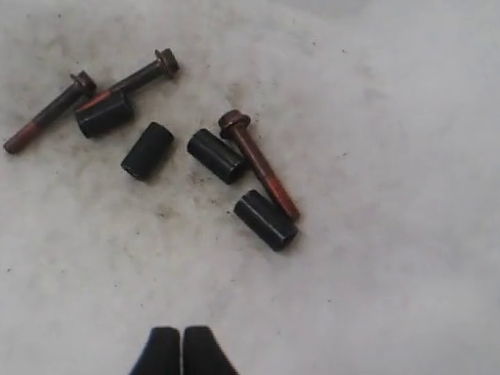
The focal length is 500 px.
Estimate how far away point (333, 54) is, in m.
0.31
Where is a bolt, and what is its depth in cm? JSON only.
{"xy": [83, 86], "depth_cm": 32.7}
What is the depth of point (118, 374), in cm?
28.2
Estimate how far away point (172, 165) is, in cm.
31.1
